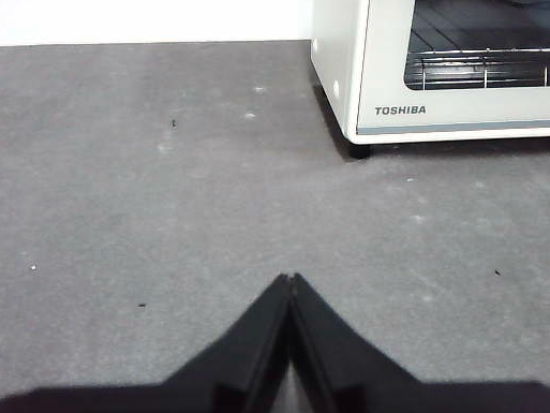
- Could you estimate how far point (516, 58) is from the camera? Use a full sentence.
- Point (516, 58) has a depth from the camera of 37.4 centimetres.
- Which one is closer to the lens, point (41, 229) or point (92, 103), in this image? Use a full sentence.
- Measured from the camera, the closer of point (41, 229) and point (92, 103) is point (41, 229).
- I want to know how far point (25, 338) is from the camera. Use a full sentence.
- Looking through the camera, point (25, 338) is about 26.6 centimetres away.
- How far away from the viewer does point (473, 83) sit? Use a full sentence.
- The distance from the camera to point (473, 83) is 38.1 centimetres.
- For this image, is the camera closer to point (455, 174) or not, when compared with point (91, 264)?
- No
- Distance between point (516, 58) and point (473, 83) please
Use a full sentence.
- The real-world distance between point (516, 58) and point (473, 83) is approximately 3.7 centimetres.
